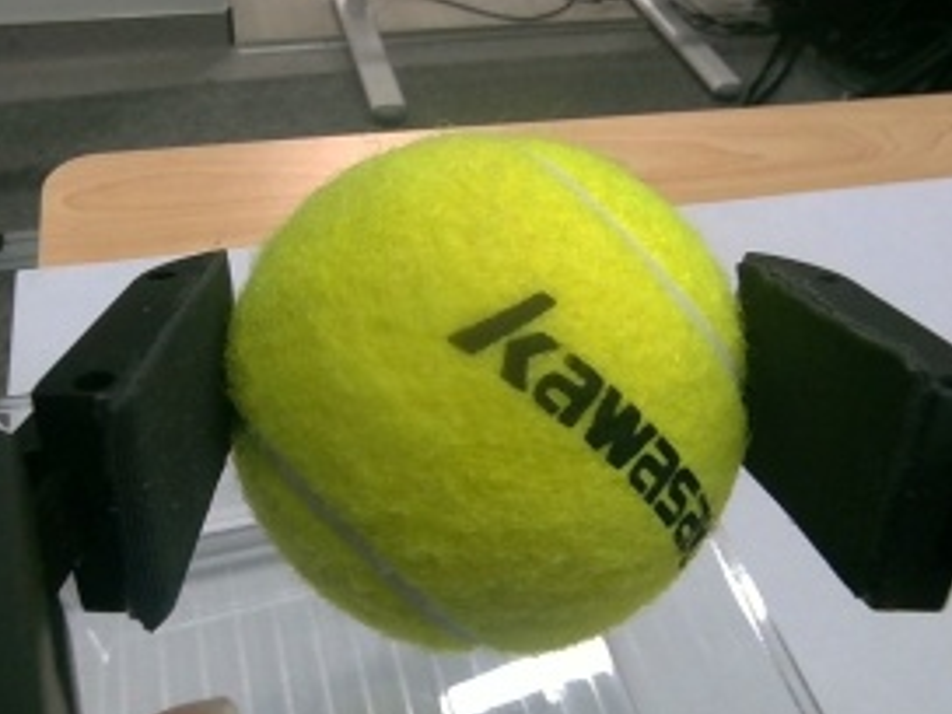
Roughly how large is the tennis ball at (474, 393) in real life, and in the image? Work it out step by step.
Physical size ≈ 5.4 cm
Opposite edges: (232, 393), (740, 393)
Size in pixels = 740 − 232 = 508 px
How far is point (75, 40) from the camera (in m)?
1.575
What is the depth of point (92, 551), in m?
0.076
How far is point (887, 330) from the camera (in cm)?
7.9
